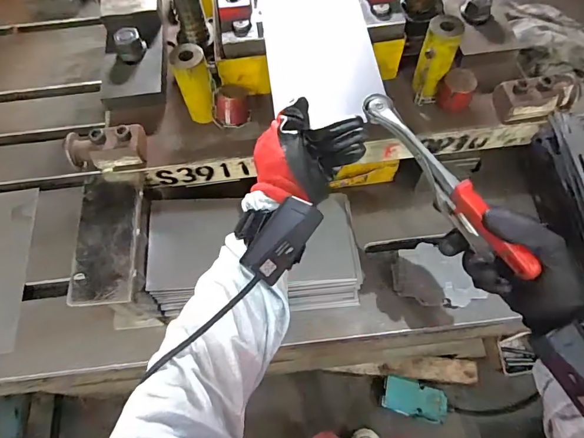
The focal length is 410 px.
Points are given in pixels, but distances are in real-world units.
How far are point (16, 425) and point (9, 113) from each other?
105.1 centimetres

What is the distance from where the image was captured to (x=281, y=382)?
1.272m

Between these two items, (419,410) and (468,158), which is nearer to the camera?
(468,158)

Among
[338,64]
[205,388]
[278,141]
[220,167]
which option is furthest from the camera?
[220,167]

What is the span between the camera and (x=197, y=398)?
29.6 cm

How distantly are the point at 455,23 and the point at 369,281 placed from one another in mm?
336

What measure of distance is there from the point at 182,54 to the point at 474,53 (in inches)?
15.28

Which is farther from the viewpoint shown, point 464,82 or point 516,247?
point 464,82

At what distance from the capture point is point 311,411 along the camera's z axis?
1287 mm

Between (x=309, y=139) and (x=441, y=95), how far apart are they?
222mm

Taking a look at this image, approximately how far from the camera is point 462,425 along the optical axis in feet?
4.189

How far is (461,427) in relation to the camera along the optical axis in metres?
1.275

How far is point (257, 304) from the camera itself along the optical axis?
0.340 metres

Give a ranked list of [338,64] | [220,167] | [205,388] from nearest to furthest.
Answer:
[205,388], [338,64], [220,167]

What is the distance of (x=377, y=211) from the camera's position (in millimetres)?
629

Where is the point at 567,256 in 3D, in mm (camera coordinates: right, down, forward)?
(209, 29, 309)

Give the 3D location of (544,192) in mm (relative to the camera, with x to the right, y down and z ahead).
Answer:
(380, -39, 613)

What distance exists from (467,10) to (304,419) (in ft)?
3.868

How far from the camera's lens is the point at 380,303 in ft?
1.821

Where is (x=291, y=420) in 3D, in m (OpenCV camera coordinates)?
(-0.003, 0.625, 1.264)

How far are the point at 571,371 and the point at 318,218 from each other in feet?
0.698

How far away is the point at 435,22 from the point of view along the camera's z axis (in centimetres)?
47.1

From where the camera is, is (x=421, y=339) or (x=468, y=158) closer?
(x=468, y=158)
